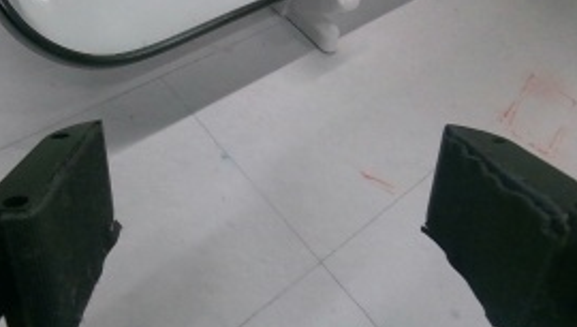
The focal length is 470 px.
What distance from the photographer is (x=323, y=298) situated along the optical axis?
14.6 centimetres

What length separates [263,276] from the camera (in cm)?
14.5

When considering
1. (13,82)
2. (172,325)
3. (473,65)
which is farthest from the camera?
(473,65)

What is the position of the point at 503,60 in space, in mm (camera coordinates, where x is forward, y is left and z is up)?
(239, -103, 49)

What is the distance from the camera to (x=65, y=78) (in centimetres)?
16.6

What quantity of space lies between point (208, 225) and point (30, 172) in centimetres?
7.5

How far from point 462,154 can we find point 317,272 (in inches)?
2.76

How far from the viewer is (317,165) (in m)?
0.175

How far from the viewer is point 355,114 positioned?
0.194 metres

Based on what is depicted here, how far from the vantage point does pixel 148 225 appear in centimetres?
14.4

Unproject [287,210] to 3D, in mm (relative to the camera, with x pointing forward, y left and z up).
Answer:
(160, 1, -16)

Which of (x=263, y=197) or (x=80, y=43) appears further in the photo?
(x=263, y=197)

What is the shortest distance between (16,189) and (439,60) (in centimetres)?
19.8

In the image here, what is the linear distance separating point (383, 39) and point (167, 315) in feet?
0.524

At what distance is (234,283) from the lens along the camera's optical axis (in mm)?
141

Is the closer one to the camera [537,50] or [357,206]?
[357,206]

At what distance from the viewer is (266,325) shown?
0.446 ft

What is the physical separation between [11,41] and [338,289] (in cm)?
15.0

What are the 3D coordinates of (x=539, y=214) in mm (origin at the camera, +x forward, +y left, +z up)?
(78, -40, -8)

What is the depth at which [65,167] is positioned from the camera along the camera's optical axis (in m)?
0.082

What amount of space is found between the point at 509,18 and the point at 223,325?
22.2 centimetres

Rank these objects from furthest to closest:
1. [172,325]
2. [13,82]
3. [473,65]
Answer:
[473,65] → [13,82] → [172,325]

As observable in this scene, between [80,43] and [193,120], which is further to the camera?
[193,120]
